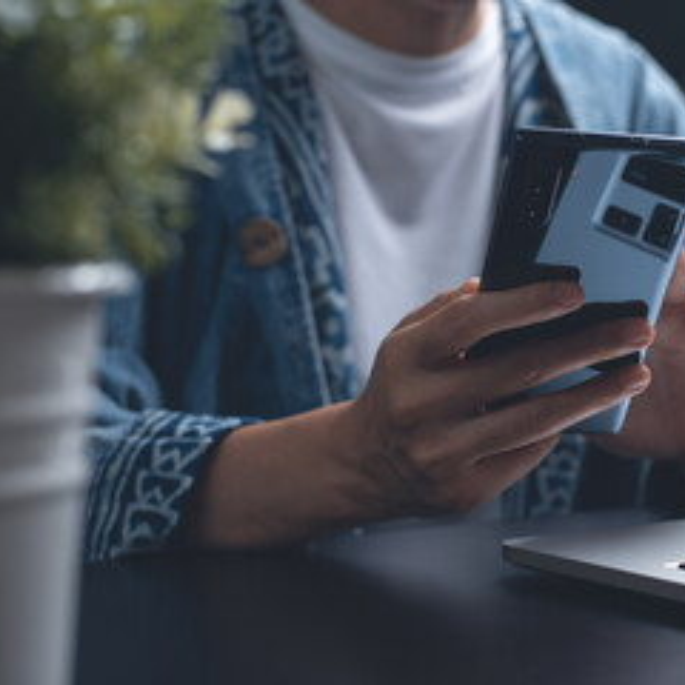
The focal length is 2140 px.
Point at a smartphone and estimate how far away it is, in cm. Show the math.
Pixel: (592, 232)
Endpoints: (538, 392), (626, 135)
Span in the image = √((626 - 538)² + (392 - 135)²) = 272 px
True span ≈ 10.9 cm
Distance = focal length × true span / span in the image = 2140 × 10.9 / 272 = 85.8 cm
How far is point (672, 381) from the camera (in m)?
1.080
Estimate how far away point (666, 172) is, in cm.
86.7
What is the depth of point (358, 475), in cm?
95.5
